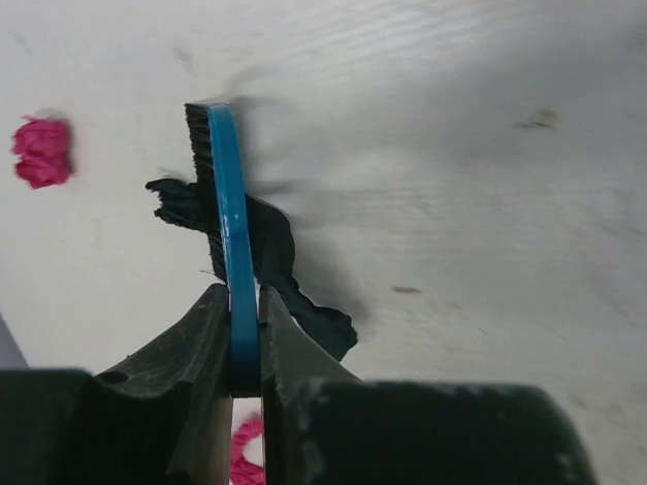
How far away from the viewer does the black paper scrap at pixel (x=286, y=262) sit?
Roughly 8.9 inches.
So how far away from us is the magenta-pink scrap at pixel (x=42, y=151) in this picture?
Roughly 10.6 inches.
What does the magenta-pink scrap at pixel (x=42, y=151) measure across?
Roughly 1.3 inches.
